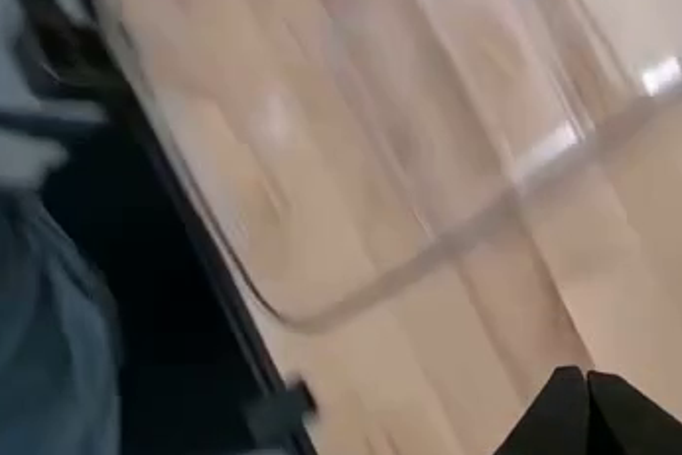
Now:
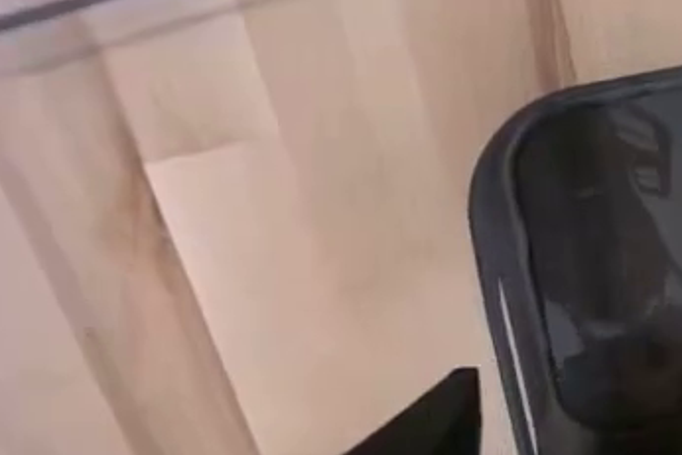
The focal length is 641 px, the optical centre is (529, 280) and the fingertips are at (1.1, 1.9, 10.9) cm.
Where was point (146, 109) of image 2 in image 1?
[557, 256]
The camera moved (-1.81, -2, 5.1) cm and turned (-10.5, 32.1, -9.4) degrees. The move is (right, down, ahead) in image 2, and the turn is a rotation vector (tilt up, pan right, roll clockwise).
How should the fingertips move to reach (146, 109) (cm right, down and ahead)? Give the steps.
Same point in image 1: (557, 256)
Lens distortion: small, but the shift is too small to rely on once the turn is undone
Estimated depth ≈ 19.3 cm
Right of the camera = (x - centre x) · depth / focal length = (146 - 529) · 19.3 / 641 = -11.5 cm
Down from the camera = (y - centre y) · depth / focal length = (109 - 280) · 19.3 / 641 = -5.1 cm
From the fingertips = (right, down, depth) - fingertips = (-11.5, -5.1, 19.3) - (1.1, 1.9, 10.9) = (-12.6, -7.0, 8.4) cm
Between the fingers? no
